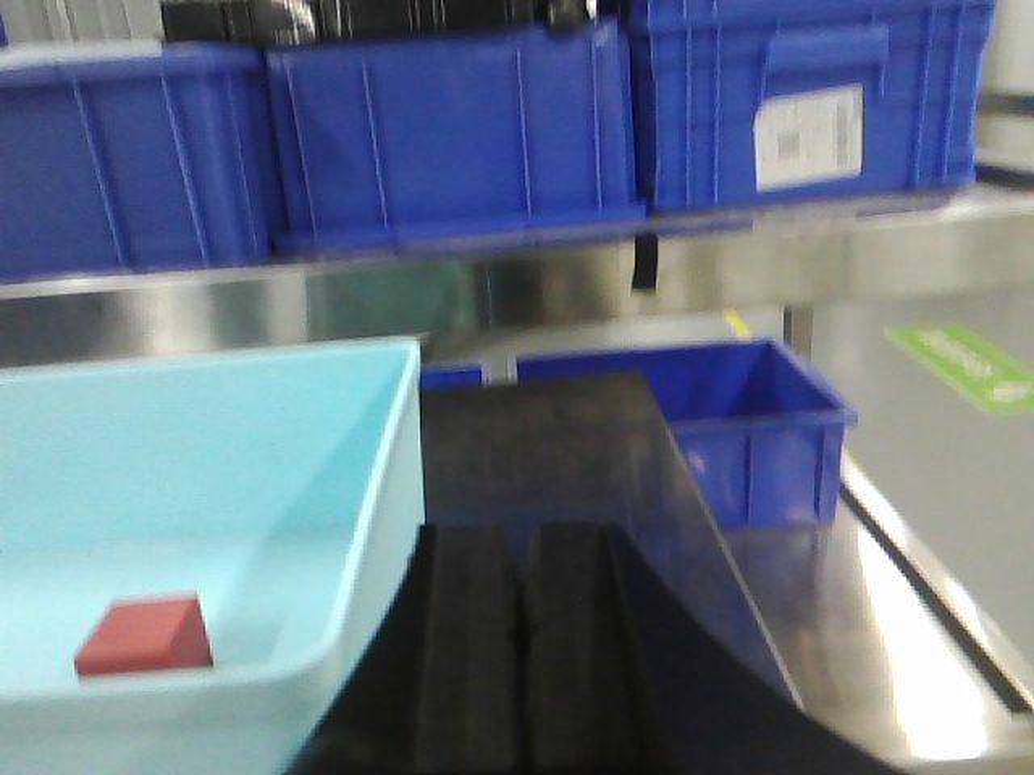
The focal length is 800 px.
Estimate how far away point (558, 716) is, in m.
0.078
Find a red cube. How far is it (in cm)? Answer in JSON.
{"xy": [141, 633], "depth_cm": 29.4}
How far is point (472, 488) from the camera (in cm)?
47.0
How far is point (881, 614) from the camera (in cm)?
95.6
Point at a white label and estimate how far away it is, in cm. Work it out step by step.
Location: (810, 133)
Opposite edges: (755, 145), (863, 129)
Size in pixels = √((863 - 755)² + (145 - 129)²) = 109 px
Actual size ≈ 9.9 cm
Distance from the camera = focal length · actual size / size in pixels = 800 · 9.9 / 109 = 72.7 cm
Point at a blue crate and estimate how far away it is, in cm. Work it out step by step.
Location: (422, 138)
Opposite edges: (280, 150), (631, 120)
Size in pixels = √((631 - 280)² + (150 - 120)²) = 352 px
Actual size ≈ 32.2 cm
Distance from the camera = focal length · actual size / size in pixels = 800 · 32.2 / 352 = 73.2 cm
